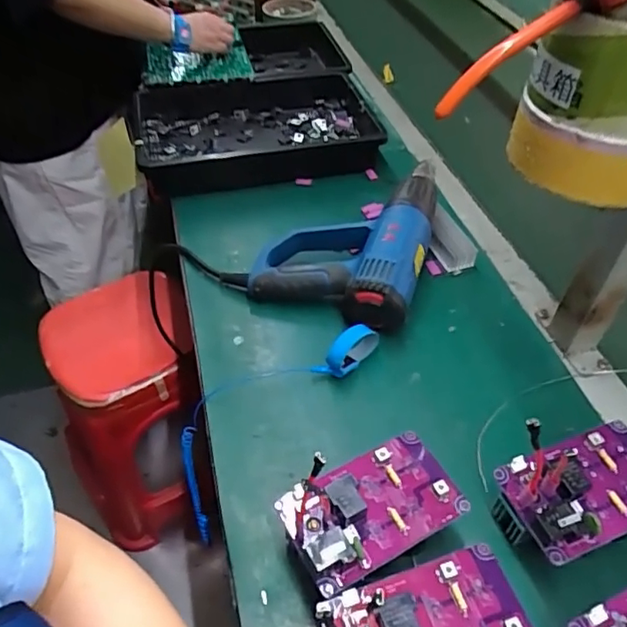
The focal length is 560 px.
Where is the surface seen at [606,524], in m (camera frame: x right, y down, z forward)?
(0.232, 0.167, 0.443)

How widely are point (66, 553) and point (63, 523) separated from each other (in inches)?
0.83

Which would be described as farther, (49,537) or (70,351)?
(70,351)

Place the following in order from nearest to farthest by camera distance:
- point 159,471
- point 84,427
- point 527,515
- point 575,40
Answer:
point 575,40, point 527,515, point 84,427, point 159,471

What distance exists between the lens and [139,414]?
3.064 feet

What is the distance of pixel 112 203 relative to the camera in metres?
1.062

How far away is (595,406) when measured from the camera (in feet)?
1.966

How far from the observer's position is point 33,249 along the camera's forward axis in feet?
3.545

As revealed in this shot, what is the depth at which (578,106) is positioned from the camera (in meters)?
0.382

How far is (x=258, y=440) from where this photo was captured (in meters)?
0.546

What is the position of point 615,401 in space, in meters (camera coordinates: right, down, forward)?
(0.320, 0.094, 0.593)

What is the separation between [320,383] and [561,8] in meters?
0.390

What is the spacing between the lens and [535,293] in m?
0.690

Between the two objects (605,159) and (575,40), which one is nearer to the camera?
(575,40)

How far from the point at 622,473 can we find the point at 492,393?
14.8cm

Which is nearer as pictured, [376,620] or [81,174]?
[376,620]

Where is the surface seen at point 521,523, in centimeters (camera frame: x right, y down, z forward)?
(16.8, 17.0, 45.2)

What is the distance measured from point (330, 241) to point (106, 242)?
0.577 meters

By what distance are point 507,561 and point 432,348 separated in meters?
0.235

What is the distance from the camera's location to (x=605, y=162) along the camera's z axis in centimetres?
39.5

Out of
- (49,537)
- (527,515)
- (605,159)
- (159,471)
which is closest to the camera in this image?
(49,537)

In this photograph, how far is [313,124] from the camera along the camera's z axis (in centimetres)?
91.8

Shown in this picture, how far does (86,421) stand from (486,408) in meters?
0.668
